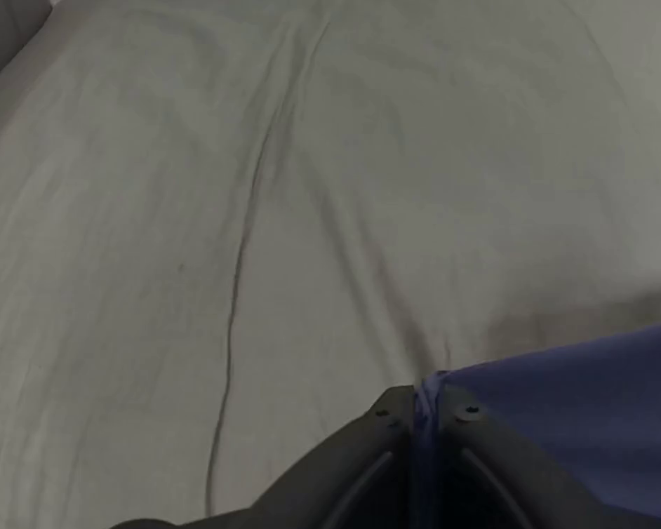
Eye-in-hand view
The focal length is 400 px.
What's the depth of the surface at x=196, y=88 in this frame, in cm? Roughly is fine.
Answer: The surface at x=196, y=88 sits about 32 cm away.
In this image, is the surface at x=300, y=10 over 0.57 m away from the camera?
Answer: no
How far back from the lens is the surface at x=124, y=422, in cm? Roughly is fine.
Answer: 18 cm or so.
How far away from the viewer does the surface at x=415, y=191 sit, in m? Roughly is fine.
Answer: That's 0.23 m.
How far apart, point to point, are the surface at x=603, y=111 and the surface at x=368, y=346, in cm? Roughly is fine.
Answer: Approximately 25 cm.
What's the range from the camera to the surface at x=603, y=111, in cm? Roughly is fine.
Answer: It's 24 cm away.
